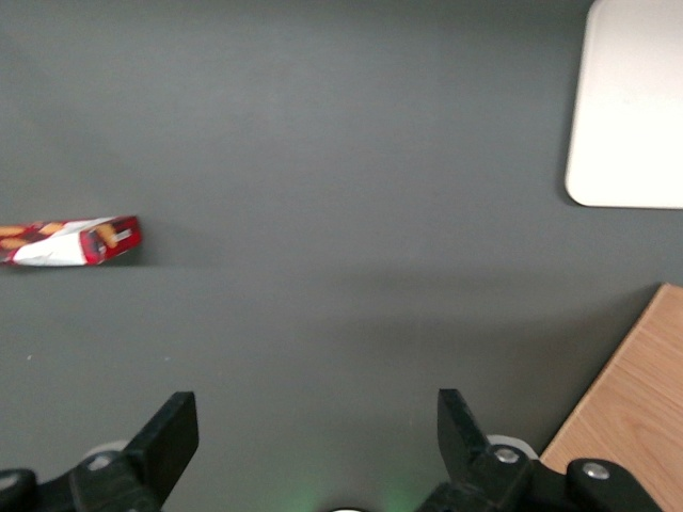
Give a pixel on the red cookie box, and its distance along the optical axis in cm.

[69, 242], 48.4 cm

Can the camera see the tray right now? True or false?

True

